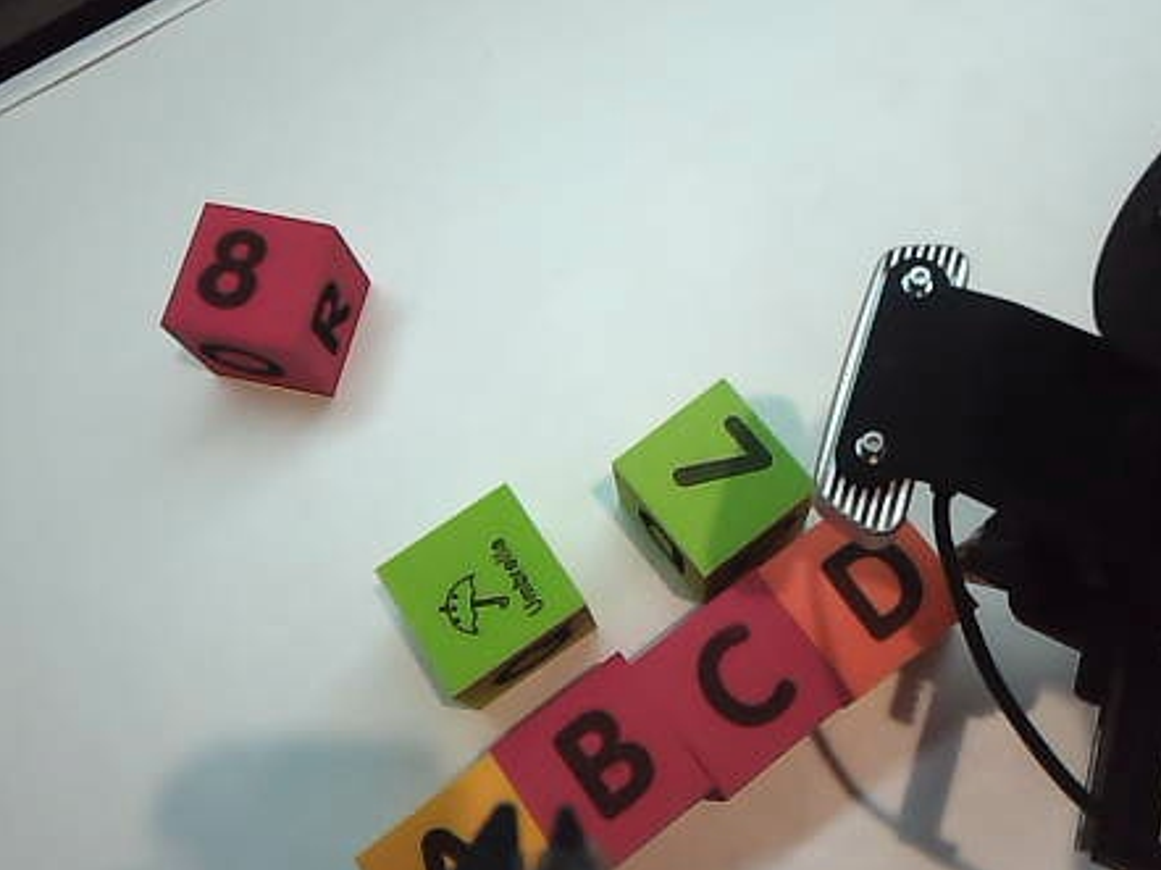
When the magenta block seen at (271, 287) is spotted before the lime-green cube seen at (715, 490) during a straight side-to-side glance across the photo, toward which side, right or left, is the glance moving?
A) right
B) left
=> A
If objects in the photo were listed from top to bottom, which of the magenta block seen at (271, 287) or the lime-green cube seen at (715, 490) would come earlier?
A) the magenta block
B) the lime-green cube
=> A
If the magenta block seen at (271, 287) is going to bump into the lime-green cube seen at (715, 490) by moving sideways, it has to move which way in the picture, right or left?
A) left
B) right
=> B
